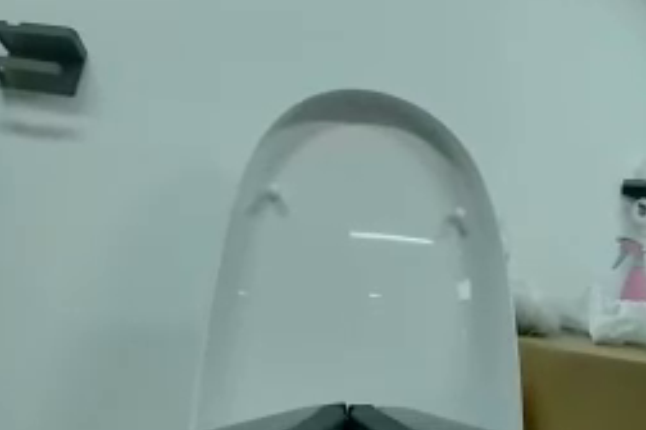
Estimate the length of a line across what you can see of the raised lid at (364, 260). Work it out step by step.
True size ≈ 37.6 cm
Endpoints: (220, 259), (505, 261)
Apparent size = sqrt((505 - 220)^2 + (261 - 259)^2) = 285 px
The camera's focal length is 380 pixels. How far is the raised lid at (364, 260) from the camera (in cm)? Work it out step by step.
Depth = focal length * true size / apparent size = 380 * 37.6 / 285 = 50.1 cm
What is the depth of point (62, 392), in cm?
59.0
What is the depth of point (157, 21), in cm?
74.4
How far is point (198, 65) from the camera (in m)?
0.762
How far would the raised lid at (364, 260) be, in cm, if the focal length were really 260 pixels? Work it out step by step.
Depth = focal length * true size / apparent size = 260 * 37.6 / 285 = 34.3 cm
